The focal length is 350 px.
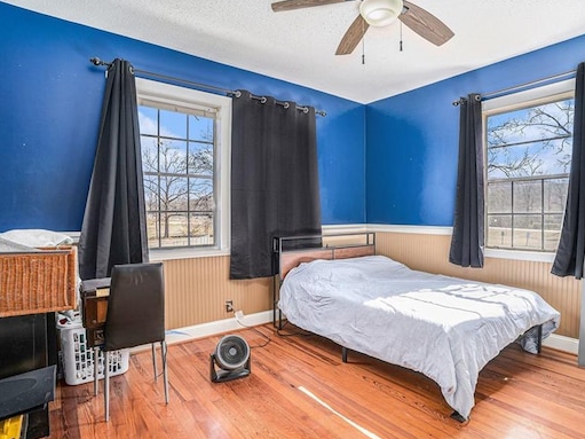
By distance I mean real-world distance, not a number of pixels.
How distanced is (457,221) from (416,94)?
1.63 metres

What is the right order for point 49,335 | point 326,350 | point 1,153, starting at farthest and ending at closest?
point 326,350
point 1,153
point 49,335

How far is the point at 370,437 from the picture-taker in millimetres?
1877

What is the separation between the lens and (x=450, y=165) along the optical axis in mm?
3740

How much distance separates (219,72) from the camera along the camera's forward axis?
3.51 m

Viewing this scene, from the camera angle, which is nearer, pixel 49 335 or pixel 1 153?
pixel 49 335

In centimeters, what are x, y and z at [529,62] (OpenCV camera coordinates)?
(218, -144, 308)

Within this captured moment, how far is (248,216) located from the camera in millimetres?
3600

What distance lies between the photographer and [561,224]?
295cm

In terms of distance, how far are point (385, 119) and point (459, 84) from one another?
1.02m

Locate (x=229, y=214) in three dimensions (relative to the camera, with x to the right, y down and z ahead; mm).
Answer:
(-624, -47, 3577)

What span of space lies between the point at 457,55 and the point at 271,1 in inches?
72.7

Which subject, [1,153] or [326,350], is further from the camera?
[326,350]

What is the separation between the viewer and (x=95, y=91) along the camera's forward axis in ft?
9.54

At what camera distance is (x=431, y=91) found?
12.9 ft

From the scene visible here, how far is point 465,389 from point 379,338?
0.64 meters

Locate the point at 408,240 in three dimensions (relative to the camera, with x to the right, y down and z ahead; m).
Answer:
(1.41, 0.25, 4.19)

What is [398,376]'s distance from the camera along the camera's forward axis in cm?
256

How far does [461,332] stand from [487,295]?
0.85 metres

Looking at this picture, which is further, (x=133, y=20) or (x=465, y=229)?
(x=465, y=229)

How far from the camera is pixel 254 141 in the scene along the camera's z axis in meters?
3.65

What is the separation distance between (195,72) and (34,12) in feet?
3.94

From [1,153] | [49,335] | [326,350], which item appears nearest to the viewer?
[49,335]
